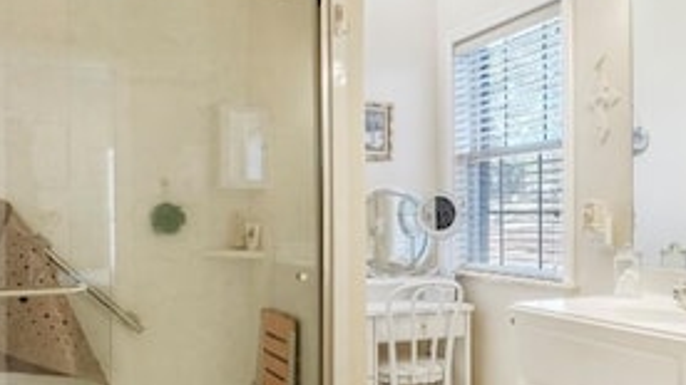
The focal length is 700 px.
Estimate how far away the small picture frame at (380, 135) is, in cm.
364.6
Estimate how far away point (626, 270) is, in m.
2.54
